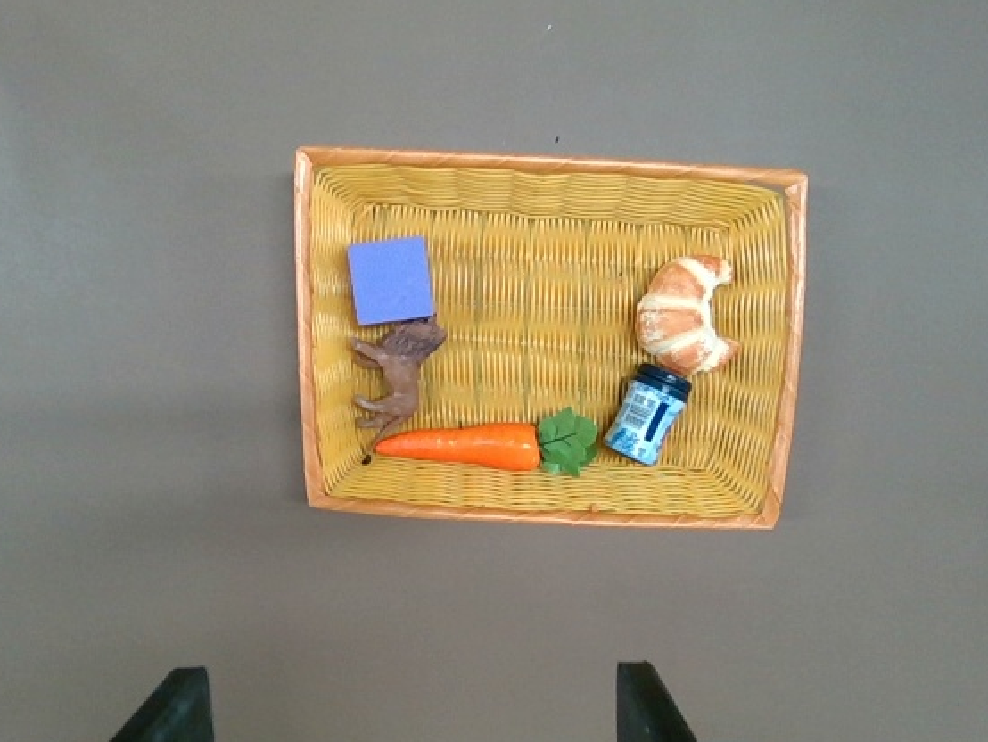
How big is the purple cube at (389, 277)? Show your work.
True size ≈ 6.1 cm
Edge pixels: (385, 239), (395, 319)
Size in the image = √((395 - 385)² + (319 - 239)²) = 81 px
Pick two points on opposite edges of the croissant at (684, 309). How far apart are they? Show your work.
True size ≈ 9.5 cm
Edge pixels: (680, 257), (690, 372)
Size in the image = √((690 - 680)² + (372 - 257)²) = 115 px
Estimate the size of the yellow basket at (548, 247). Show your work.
True size ≈ 39.7 cm
Edge pixels: (298, 329), (800, 350)
Size in the image = √((800 - 298)² + (350 - 329)²) = 502 px
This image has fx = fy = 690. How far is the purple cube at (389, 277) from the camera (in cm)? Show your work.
Depth = focal length × true size / size in the image = 690 × 6.1 / 81 = 52.0 cm
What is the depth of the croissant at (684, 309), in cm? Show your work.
Depth = focal length × true size / size in the image = 690 × 9.5 / 115 = 57.0 cm
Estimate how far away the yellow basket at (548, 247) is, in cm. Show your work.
Depth = focal length × true size / size in the image = 690 × 39.7 / 502 = 54.6 cm
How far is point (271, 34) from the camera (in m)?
0.564
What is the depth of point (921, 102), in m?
0.574
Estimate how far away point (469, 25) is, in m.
0.564
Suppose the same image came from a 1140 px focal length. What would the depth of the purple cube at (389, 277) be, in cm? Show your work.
Depth = focal length × true size / size in the image = 1140 × 6.1 / 81 = 85.9 cm
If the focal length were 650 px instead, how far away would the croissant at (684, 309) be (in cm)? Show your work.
Depth = focal length × true size / size in the image = 650 × 9.5 / 115 = 53.7 cm
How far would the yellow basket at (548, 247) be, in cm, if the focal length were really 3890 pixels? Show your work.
Depth = focal length × true size / size in the image = 3890 × 39.7 / 502 = 307.6 cm
